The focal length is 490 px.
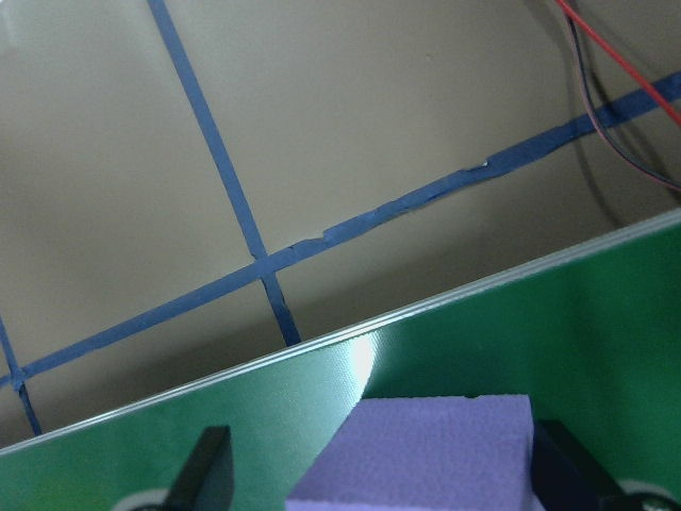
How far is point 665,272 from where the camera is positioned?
146mm

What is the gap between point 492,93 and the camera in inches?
8.76

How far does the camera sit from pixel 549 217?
0.722 feet

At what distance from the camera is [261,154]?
0.272m

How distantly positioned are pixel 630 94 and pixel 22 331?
0.417 m

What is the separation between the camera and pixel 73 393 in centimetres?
35.7

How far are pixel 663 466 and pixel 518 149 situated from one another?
134 millimetres

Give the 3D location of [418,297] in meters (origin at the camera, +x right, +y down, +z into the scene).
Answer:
(0.037, 0.022, 0.248)

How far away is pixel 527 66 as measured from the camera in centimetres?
21.6

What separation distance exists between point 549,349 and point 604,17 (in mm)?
141

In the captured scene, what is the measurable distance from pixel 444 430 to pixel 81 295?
0.285m

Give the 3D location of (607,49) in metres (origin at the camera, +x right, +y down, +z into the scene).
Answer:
(0.108, -0.085, 0.202)

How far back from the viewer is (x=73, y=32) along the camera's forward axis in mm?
315

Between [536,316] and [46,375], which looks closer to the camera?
[536,316]

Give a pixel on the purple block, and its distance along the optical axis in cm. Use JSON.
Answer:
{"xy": [426, 452], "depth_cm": 14.5}

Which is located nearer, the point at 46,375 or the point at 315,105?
the point at 315,105

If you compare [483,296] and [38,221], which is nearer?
[483,296]

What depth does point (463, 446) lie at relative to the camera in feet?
0.474
